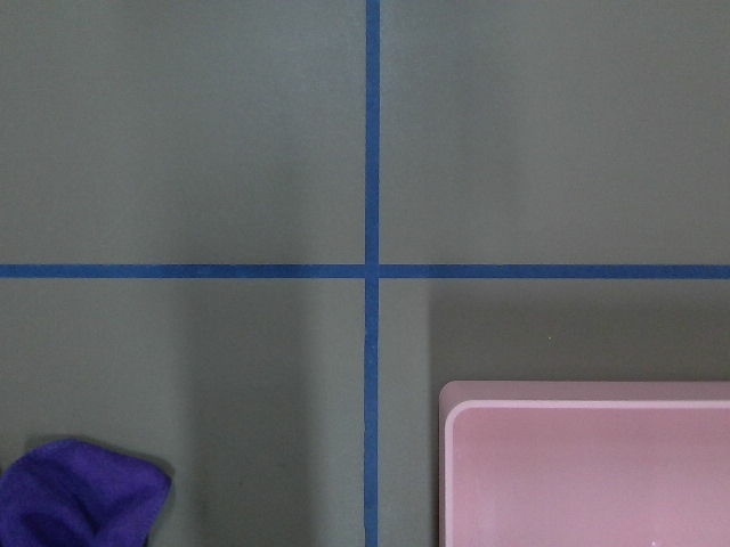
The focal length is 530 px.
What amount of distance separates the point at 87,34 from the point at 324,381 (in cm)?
30.7

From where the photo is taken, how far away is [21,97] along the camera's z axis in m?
0.39

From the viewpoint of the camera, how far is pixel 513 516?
36.7 cm

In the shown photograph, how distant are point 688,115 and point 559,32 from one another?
110 millimetres

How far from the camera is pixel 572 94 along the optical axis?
37.8cm

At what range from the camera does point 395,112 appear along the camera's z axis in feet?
1.25

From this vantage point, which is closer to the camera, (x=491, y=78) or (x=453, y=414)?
(x=453, y=414)

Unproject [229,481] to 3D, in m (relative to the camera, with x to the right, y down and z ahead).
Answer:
(-0.099, 0.152, 0.381)

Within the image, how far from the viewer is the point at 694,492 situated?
1.207ft

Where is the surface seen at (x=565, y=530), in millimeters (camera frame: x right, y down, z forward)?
(138, 180, 366)

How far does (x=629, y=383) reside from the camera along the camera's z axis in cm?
35.7

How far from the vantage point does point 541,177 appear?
1.240 ft

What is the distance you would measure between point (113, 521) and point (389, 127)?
1.118 ft

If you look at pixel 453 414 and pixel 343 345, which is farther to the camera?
pixel 343 345

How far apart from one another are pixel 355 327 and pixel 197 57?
0.23m

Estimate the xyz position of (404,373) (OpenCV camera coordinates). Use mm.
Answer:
(27, 73, 377)

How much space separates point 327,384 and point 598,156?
0.832 feet

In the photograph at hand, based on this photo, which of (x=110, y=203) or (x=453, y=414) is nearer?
(x=453, y=414)

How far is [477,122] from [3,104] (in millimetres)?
347

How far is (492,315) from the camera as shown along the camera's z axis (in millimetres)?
376

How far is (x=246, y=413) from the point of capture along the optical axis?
14.99 inches
